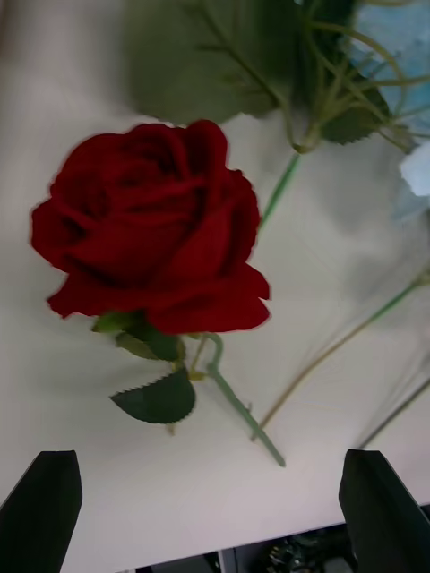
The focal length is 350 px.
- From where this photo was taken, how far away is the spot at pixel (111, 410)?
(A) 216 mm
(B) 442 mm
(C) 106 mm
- (A)
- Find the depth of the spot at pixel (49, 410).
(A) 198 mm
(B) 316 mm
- (A)
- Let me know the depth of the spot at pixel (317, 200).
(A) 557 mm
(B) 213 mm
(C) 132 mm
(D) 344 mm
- (B)
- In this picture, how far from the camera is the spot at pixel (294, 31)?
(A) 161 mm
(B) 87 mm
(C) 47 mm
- (A)
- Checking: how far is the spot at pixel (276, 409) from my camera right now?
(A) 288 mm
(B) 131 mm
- (A)
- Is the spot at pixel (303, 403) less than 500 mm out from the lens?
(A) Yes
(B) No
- (A)
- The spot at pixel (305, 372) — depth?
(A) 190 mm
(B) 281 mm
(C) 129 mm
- (B)
